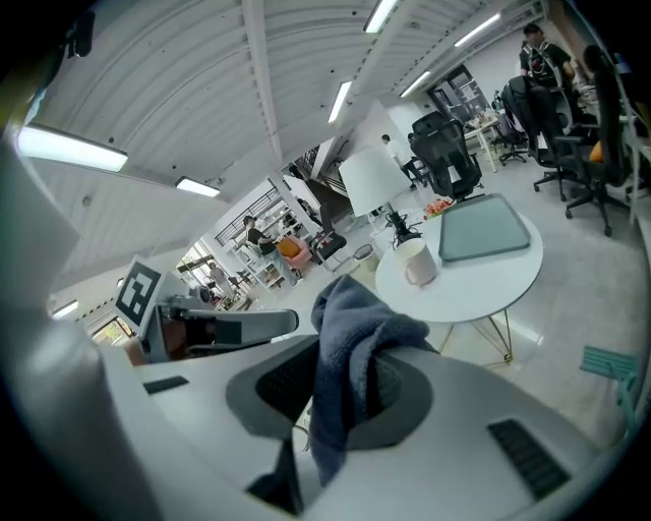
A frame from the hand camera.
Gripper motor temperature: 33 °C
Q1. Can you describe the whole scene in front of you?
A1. I'm in a large, bright indoor workspace with a pale floor, long ceiling lights and several office chairs. Close by, a cloth hangs in my gripper next to a round white table holding a lamp, a mug and a tray. A few people are further back in the room.

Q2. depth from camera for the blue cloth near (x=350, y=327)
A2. The z-distance from the camera to the blue cloth near (x=350, y=327) is 0.08 meters.

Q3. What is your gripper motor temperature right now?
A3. My gripper motor is at 33 °C.

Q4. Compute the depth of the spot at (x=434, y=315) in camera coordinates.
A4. The depth at the spot at (x=434, y=315) is 0.26 meters.

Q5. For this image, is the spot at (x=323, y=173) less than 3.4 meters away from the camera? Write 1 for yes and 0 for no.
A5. 0

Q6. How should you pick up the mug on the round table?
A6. Gently, by its handle or sides, keeping it upright.

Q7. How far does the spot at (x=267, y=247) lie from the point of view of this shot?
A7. The depth of the spot at (x=267, y=247) is 2.75 meters.

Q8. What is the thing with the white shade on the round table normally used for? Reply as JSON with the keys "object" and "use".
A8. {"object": "table lamp", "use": "lighting up the area around it"}

